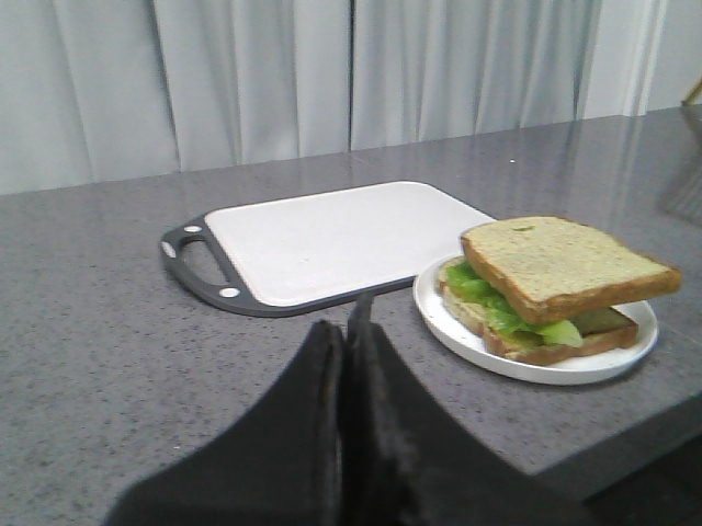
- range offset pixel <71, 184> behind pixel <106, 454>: 415mm.
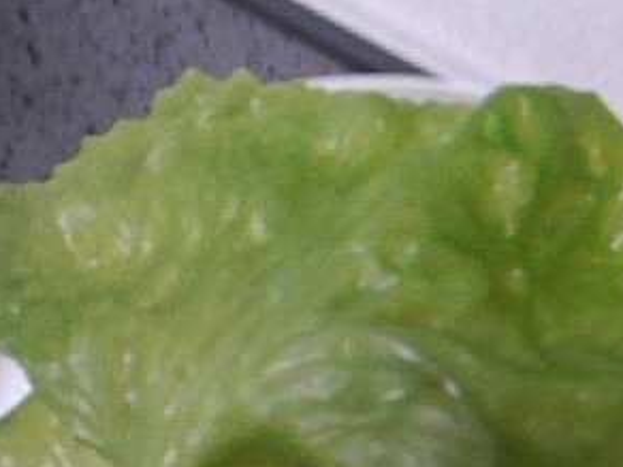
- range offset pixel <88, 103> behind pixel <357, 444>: 132mm.
